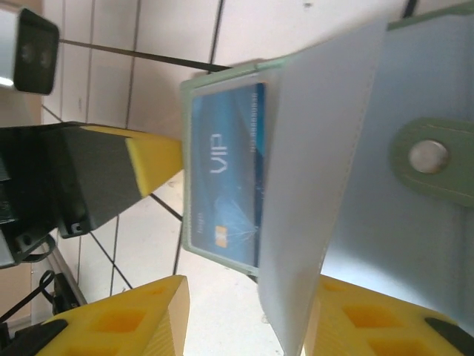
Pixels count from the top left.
Q: Report the depth value at the thin credit card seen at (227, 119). [inches]
A: roughly 5.8 inches
Q: I need to point straight at the thin credit card. How much left/right, how much up/down? [inches]
A: left 0.3 inches / up 1.4 inches
